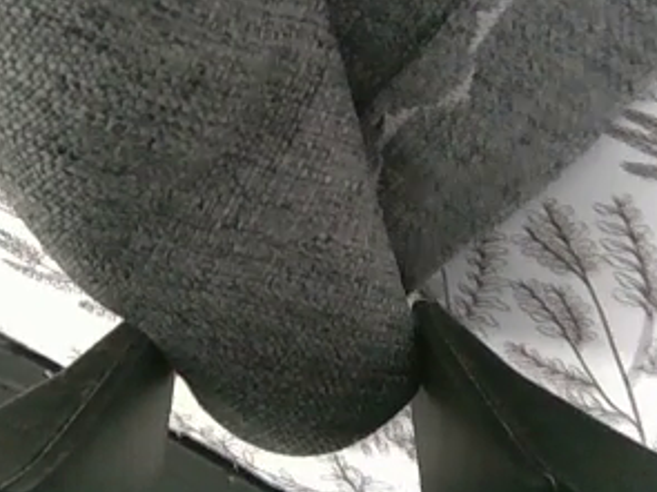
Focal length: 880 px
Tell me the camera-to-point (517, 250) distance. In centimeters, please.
13.7
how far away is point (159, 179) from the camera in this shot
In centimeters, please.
9.8
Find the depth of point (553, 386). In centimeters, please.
15.9
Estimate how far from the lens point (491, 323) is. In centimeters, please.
15.2
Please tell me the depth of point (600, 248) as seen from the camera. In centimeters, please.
13.2
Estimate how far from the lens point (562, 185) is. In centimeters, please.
12.6
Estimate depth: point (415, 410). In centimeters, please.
13.8
